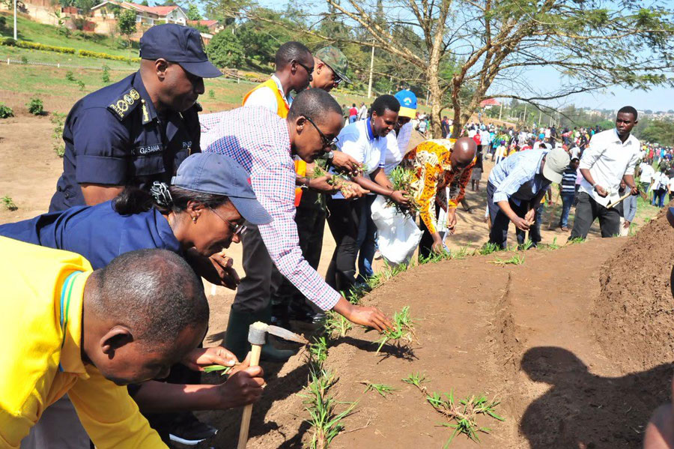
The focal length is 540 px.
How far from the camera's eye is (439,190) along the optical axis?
568cm

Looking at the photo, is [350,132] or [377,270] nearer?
[350,132]

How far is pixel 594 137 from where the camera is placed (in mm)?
6762

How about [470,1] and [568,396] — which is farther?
[470,1]

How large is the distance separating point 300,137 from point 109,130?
1.15 m

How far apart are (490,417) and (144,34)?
2.80 metres

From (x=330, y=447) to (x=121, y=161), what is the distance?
1.82 meters

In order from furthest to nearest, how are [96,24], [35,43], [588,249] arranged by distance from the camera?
[96,24] → [35,43] → [588,249]

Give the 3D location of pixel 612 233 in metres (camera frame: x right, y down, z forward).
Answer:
(3.34, 0.11, 6.49)

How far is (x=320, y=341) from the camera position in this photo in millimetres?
3986

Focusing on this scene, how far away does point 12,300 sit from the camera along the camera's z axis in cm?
135

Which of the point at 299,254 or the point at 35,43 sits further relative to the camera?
the point at 35,43

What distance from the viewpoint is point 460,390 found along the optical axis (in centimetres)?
302

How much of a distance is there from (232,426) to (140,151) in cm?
186

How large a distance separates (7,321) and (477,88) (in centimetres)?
749

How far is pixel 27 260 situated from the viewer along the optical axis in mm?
1484

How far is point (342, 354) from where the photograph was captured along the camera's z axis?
146 inches

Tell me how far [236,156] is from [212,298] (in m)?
3.01

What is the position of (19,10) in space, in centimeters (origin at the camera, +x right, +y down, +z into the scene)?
(-3426, -2305, 5791)

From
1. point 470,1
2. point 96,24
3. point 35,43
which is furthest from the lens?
point 96,24

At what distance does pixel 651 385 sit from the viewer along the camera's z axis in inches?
104

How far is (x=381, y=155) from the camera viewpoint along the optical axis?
5500 mm

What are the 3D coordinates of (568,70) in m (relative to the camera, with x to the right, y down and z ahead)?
(3.10, -2.05, 7.17)
